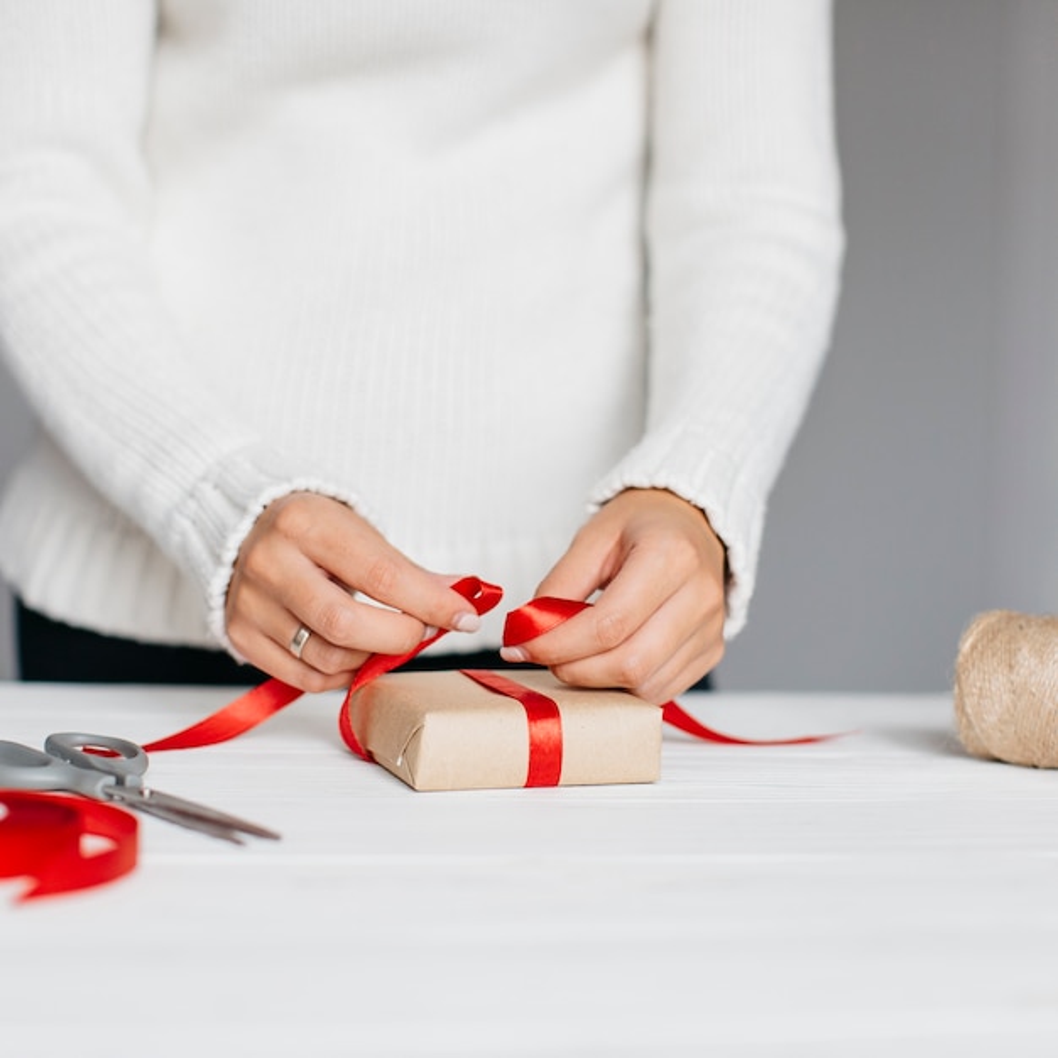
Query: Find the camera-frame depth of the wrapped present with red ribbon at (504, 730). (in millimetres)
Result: Around 815 millimetres.
